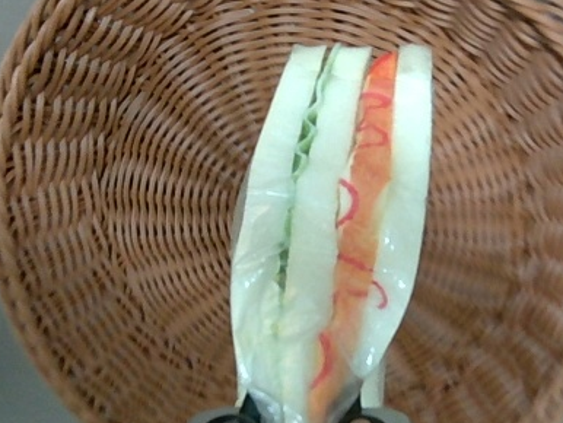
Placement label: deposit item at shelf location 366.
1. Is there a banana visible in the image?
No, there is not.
2. Of point (x=483, y=73) and the sandwich near (x=334, y=226), which sits deeper in the scene?
I think point (x=483, y=73).
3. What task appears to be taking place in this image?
A gripper appears to be handling a wrapped sandwich over a woven basket.
4. At what distance from the camera does point (x=452, y=258) appear? (in metres)
I'd say 0.279 m.
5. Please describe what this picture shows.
The picture shows a sandwich with green and orange-red fillings in clear wrapping, held near a gripper above a round brown woven basket.
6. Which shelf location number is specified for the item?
Shelf location 366.
7. Of the basket near (x=102, y=181) and point (x=414, y=63), which has the smaller depth?
Point (x=414, y=63), by the look of it.
8. Which one is deeper in the image, point (x=363, y=304) or point (x=148, y=361)?
The more distant is point (x=148, y=361).
